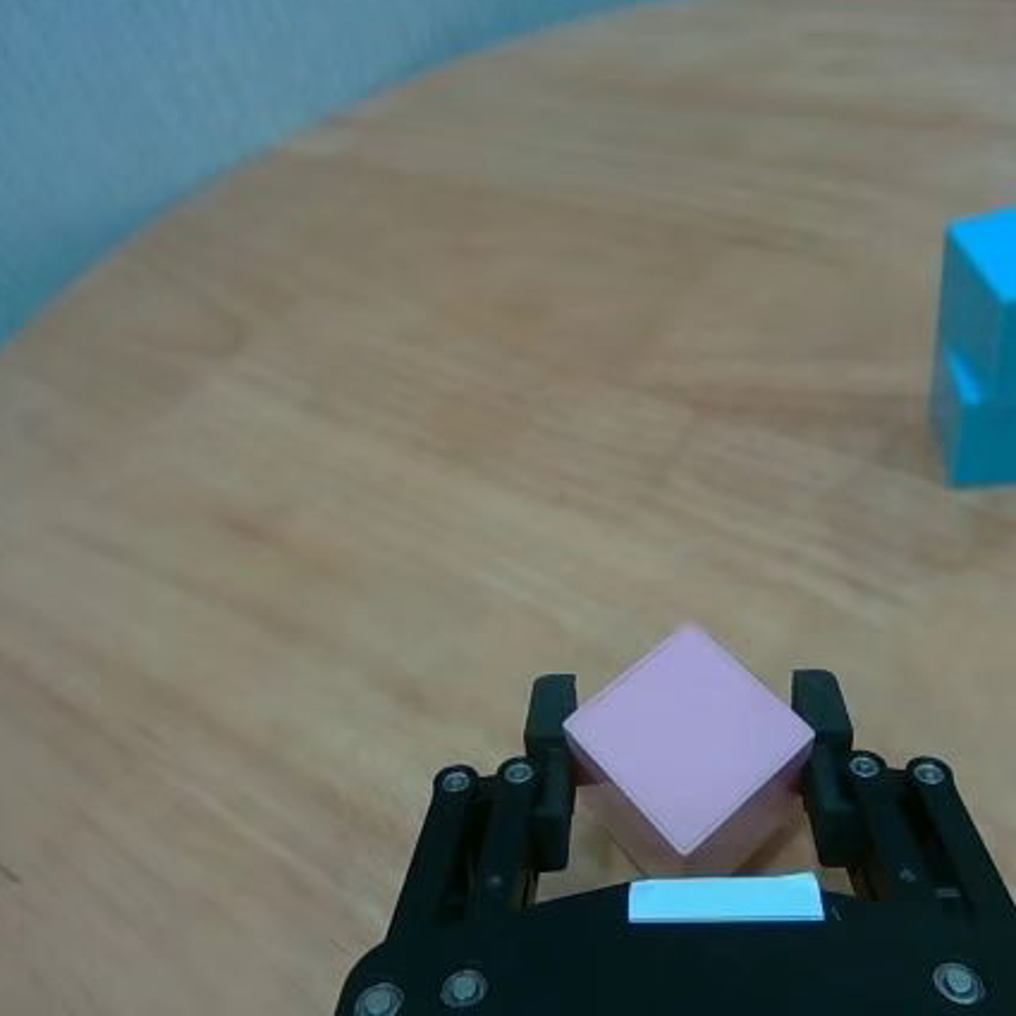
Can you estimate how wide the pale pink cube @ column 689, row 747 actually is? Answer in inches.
About 1.4 in

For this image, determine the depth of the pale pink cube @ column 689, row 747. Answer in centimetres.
About 15.4 cm

